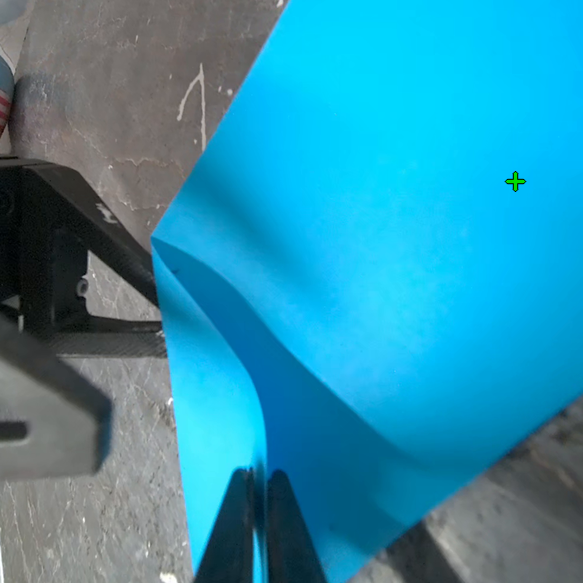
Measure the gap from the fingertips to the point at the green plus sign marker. The gap is 8.3 centimetres.
